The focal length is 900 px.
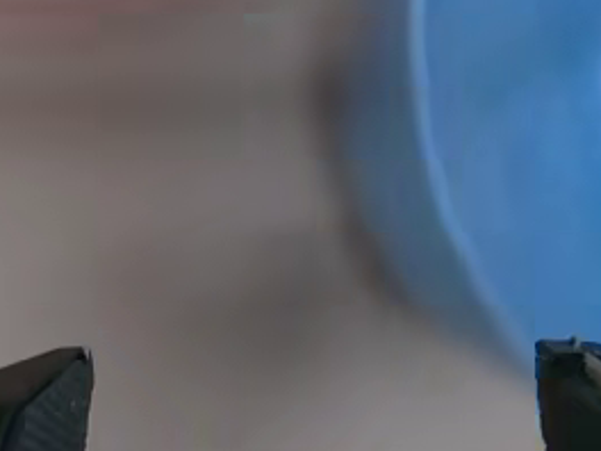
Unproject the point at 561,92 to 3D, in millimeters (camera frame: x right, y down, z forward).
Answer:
(70, -36, 251)

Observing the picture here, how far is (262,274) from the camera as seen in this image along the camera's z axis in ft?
0.66

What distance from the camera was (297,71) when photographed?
21.5 cm

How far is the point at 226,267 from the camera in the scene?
0.20 metres

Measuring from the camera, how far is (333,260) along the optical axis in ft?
0.70

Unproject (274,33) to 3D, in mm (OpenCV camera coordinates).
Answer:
(-6, -45, 211)

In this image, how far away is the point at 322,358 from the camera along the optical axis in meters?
0.21

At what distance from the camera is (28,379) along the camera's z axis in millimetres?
85

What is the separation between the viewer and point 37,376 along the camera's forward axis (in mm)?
86

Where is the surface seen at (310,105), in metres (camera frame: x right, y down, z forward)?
(0.002, -0.028, 0.216)

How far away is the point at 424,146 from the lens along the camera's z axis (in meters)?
0.18

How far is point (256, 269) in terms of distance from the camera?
0.20 meters
